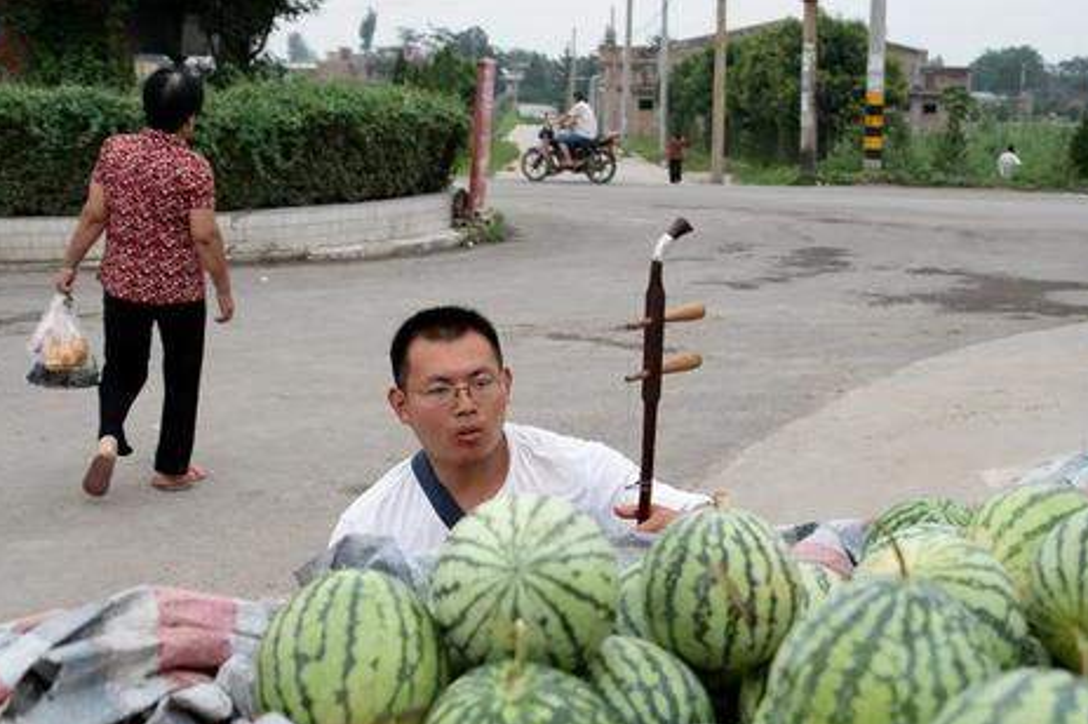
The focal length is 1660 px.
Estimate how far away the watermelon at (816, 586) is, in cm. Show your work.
Opposite edges: (807, 562), (807, 611)
Physical span ~ 7.8 cm
Span in pixels = 611 - 562 = 49 px
Depth = focal length * physical span / span in pixels = 1660 * 7.8 / 49 = 264.2 cm
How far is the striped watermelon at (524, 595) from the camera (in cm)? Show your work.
Opposite edges: (427, 583), (620, 583)
Physical span ~ 28.0 cm
Span in pixels = 620 - 427 = 193 px
Depth = focal length * physical span / span in pixels = 1660 * 28.0 / 193 = 240.8 cm
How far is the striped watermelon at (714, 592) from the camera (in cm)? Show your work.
Opposite edges: (725, 507), (725, 677)
Physical span ~ 25.1 cm
Span in pixels = 677 - 507 = 170 px
Depth = focal length * physical span / span in pixels = 1660 * 25.1 / 170 = 245.1 cm
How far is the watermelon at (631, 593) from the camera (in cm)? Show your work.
Opposite edges: (631, 561), (634, 636)
Physical span ~ 11.8 cm
Span in pixels = sqrt((634 - 631)**2 + (636 - 561)**2) = 75 px
Depth = focal length * physical span / span in pixels = 1660 * 11.8 / 75 = 261.2 cm
